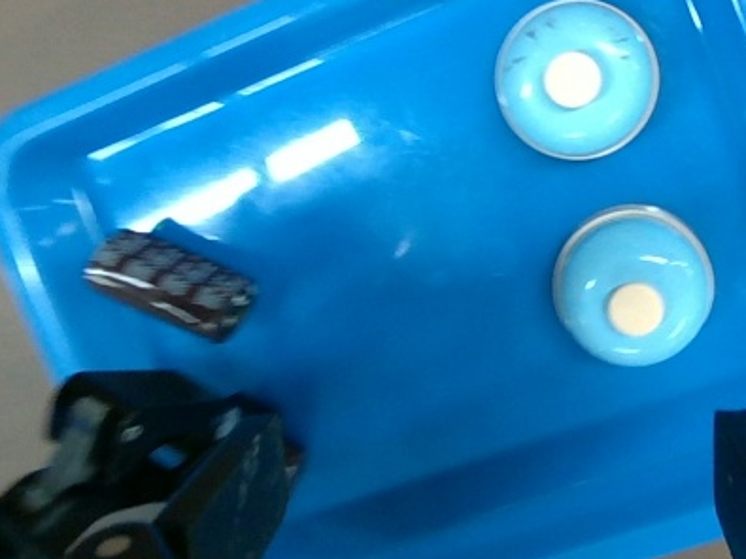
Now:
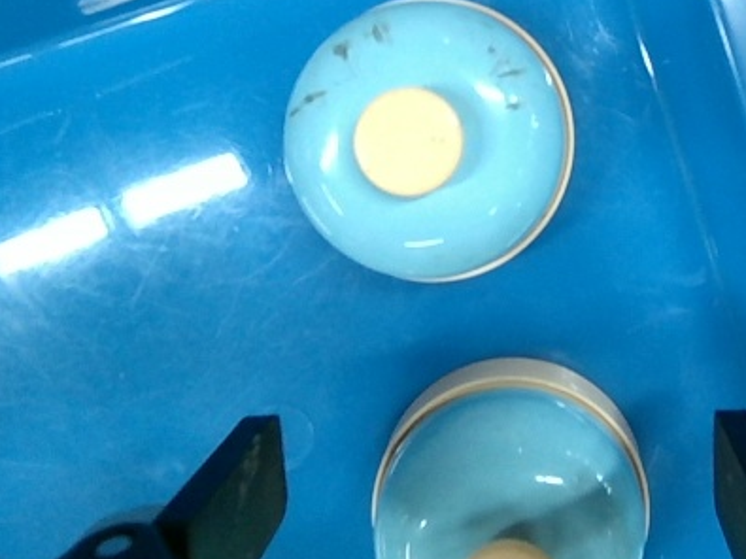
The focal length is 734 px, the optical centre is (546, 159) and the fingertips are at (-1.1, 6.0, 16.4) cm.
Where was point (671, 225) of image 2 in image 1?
[716, 123]
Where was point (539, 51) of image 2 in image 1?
[634, 25]
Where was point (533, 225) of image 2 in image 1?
[636, 124]
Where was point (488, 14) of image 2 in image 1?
[604, 6]
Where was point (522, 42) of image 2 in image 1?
[625, 22]
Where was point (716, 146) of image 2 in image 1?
[738, 71]
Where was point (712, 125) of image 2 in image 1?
[736, 59]
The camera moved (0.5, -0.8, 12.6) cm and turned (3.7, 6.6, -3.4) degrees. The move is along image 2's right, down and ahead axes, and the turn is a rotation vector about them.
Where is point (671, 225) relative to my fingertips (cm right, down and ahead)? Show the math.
In image 1: (716, 123)
Lens distortion: small
Without the rotation = (716, 123) rotated by (-3.7, -6.6, 3.4) degrees = (629, 178)
Disparity in y = 178 - 225 = -47 px
Pixels from centre = 178 - 159 = 19 px
Depth = (focal length * move down - pixels from centre * move ahead) / disparity = (734 * (-0.8) - 19 * 12.6) / (-47) = (-587.2 - 239.4) / (-47) = -826.6 / (-47) = 17.6 cm
Right of the camera = (x - centre x) * depth / focal length = (671 - 546) * 17.6 / 734 = 3.0 cm
Down from the camera = (y - centre y) * depth / focal length = (225 - 159) * 17.6 / 734 = 1.6 cm
Offset = (right, down, depth) - fingertips = (3.0, 1.6, 17.6) - (-1.1, 6.0, 16.4) = (4.1, -4.4, 1.2) cm
If I closed now, would that point be between the fingertips? no
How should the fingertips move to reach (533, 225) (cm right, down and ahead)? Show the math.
In image 1: (636, 124)
Lens distortion: small
Without the rotation = (636, 124) rotated by (-3.7, -6.6, 3.4) degrees = (551, 174)
Disparity in y = 174 - 225 = -51 px
Pixels from centre = 174 - 159 = 15 px
Depth = (focal length * move down - pixels from centre * move ahead) / disparity = (734 * (-0.8) - 15 * 12.6) / (-51) = (-587.2 - 189) / (-51) = -776.2 / (-51) = 15.2 cm
Right of the camera = (x - centre x) * depth / focal length = (533 - 546) * 15.2 / 734 = -0.3 cm
Down from the camera = (y - centre y) * depth / focal length = (225 - 159) * 15.2 / 734 = 1.4 cm
Offset = (right, down, depth) - fingertips = (-0.3, 1.4, 15.2) - (-1.1, 6.0, 16.4) = (0.8, -4.6, -1.2) cm
If I closed now, would that point be between the fingertips? no
